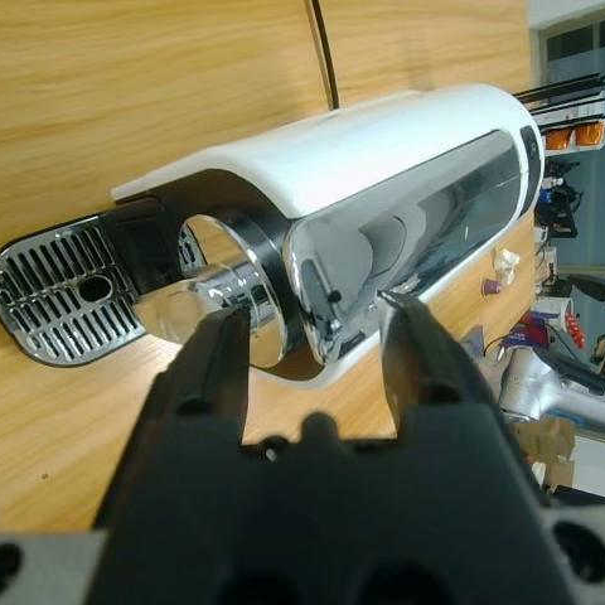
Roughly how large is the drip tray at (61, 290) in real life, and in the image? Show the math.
True size ~ 8.2 cm
Edge pixels: (32, 235), (94, 359)
Size in the image = sqrt((94 - 32)**2 + (359 - 235)**2) = 139 px
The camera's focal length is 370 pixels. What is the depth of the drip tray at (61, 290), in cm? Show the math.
Depth = focal length * true size / size in the image = 370 * 8.2 / 139 = 21.8 cm
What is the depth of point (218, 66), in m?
0.298
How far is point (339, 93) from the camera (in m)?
0.390
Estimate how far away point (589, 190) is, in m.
1.846
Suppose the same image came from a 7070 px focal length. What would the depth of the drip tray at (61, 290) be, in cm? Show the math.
Depth = focal length * true size / size in the image = 7070 * 8.2 / 139 = 417.1 cm
